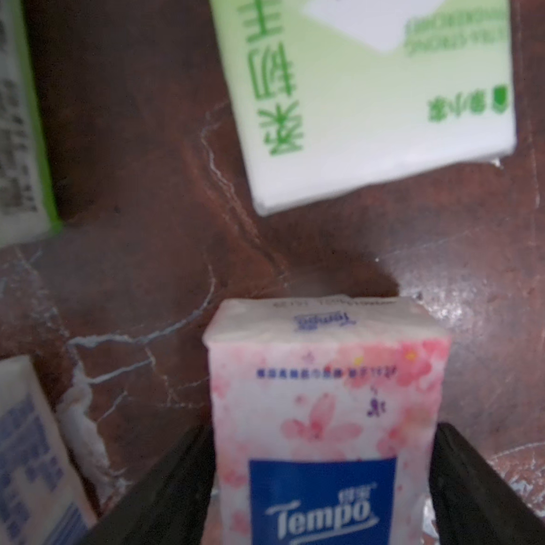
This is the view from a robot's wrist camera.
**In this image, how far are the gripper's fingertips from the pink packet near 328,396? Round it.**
approx. 0.04 m

